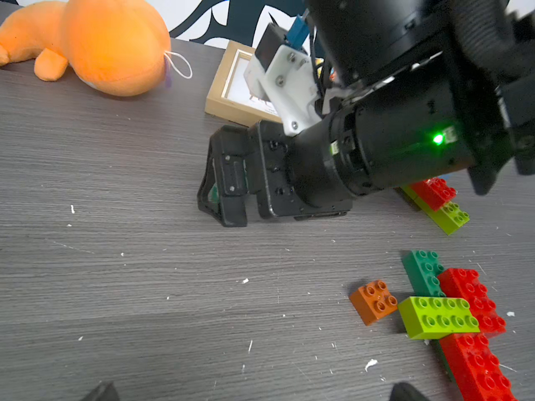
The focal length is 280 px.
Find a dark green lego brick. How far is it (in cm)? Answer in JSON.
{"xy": [421, 263], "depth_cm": 31.8}
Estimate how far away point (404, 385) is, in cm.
8.7
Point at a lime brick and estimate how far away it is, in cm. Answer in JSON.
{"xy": [435, 317], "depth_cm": 25.6}
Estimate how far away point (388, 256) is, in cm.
33.5
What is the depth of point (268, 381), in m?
0.23
